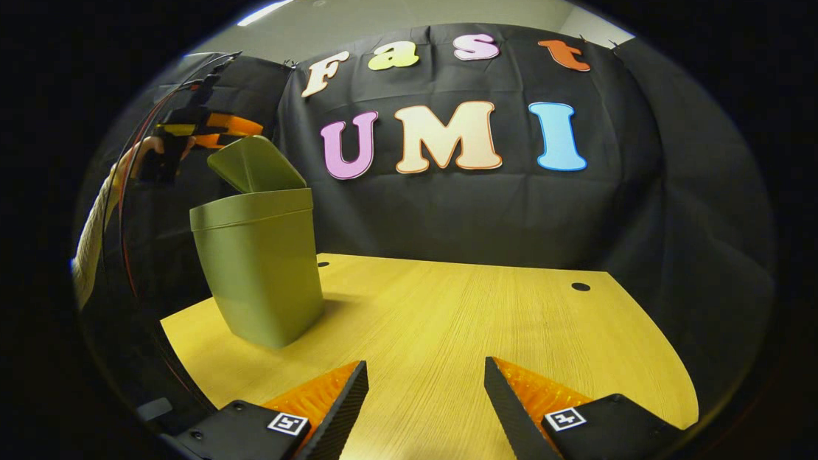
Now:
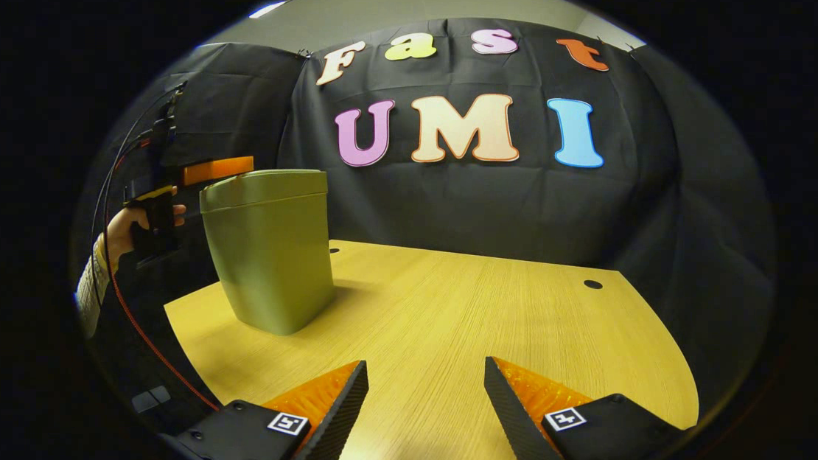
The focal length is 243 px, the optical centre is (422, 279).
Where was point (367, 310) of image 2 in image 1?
[357, 322]
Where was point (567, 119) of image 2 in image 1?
[549, 123]
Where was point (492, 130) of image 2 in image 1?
[475, 137]
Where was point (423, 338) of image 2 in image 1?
[411, 347]
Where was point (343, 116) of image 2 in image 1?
[328, 128]
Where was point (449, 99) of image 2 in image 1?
[432, 108]
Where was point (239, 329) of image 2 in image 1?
[233, 342]
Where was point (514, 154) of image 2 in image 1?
[496, 161]
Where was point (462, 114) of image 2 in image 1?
[445, 123]
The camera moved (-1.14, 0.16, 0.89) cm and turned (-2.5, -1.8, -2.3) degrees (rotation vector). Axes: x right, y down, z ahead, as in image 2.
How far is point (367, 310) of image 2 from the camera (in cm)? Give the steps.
In image 1: (357, 322)
Lens distortion: small
With the camera's turn undone = (357, 322) rotated by (2.5, 1.8, 2.3) degrees = (364, 308)
Parallax in x = 364 − 367 = -3 px, too small to triangulate
Depth ≈ 43.2 cm
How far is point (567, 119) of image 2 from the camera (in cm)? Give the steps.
In image 1: (549, 123)
Lens distortion: too large to triangulate
Depth ≈ 48.7 cm
